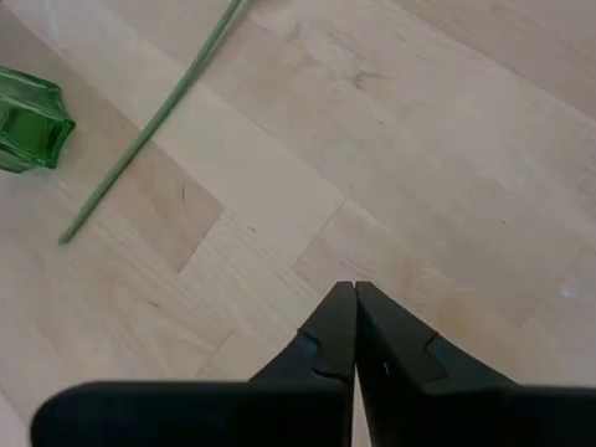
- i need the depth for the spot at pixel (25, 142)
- About 10.0 inches from the camera.
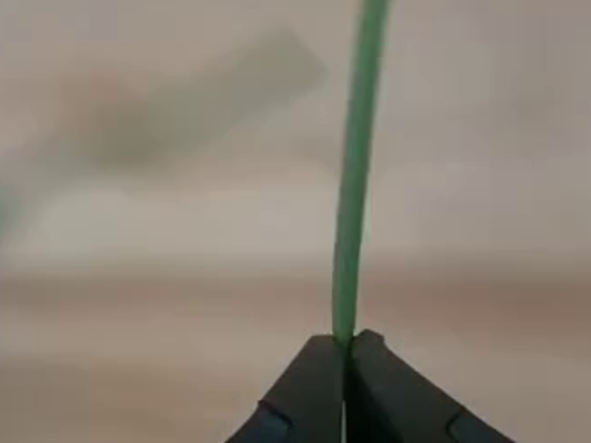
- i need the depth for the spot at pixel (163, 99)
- About 9.9 inches from the camera.
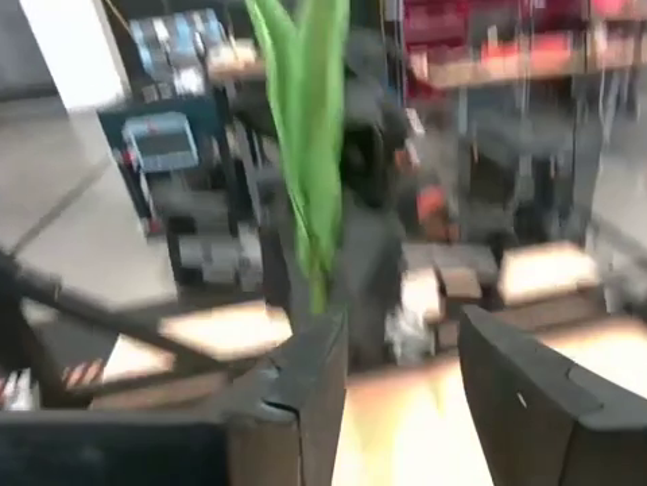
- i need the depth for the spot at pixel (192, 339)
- About 24.9 inches from the camera.
